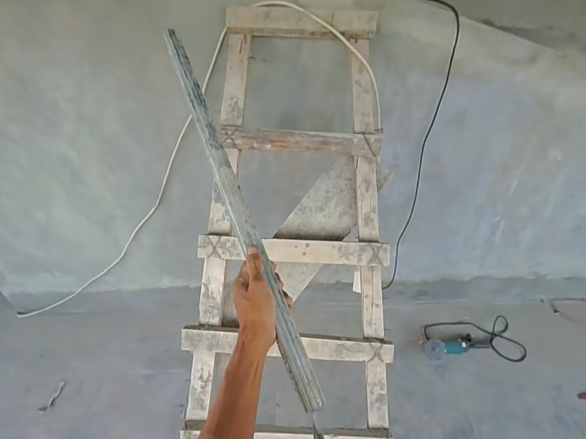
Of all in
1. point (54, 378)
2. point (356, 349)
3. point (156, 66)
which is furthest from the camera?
point (54, 378)

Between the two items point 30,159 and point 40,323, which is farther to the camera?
point 40,323

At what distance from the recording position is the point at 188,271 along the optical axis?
64.07 inches

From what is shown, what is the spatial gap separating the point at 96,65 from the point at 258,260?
3.441 ft

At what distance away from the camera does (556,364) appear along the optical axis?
1603 mm

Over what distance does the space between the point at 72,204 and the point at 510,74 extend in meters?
1.780

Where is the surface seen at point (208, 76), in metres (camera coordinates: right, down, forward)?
(-0.284, -0.483, 1.111)

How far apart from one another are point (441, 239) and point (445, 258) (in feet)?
0.440

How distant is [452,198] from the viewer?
1.475 m

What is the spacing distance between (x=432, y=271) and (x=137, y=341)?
1.530m

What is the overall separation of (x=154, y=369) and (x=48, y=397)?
453 millimetres

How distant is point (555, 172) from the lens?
1439mm

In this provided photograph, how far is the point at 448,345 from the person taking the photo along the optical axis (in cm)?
164.0

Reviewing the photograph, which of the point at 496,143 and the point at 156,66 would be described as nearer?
the point at 156,66

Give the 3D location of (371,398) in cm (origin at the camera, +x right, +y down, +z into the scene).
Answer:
(22.8, 52.3, 96.6)

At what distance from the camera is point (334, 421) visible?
153.1 centimetres

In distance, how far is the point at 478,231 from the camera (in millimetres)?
1613

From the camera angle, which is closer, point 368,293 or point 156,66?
point 368,293

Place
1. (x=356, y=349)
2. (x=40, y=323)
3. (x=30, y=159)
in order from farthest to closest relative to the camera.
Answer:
(x=40, y=323) → (x=30, y=159) → (x=356, y=349)

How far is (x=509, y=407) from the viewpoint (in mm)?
1423

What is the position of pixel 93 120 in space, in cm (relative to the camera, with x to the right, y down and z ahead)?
(-73.6, -36.6, 121.3)

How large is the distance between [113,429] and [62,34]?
4.891 ft

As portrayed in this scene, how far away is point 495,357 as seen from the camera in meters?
1.619
